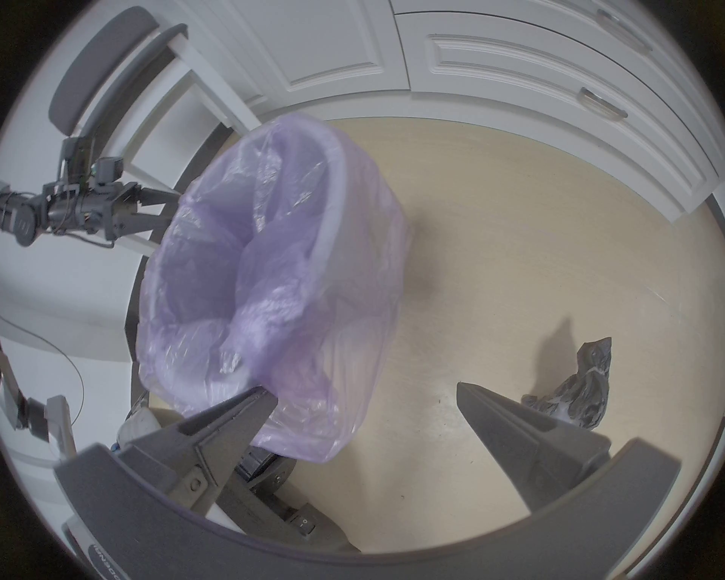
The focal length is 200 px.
### So how far away from us is point 526,342 in this picture, in cm? No need to be exact.
23

### Point 495,157 vs point 505,388: how much deeper into the scene is the first, in cm? No need to be exact.
8

### Where along the depth axis is point 448,446, counting from the camera, in cm? No need to be exact.
23

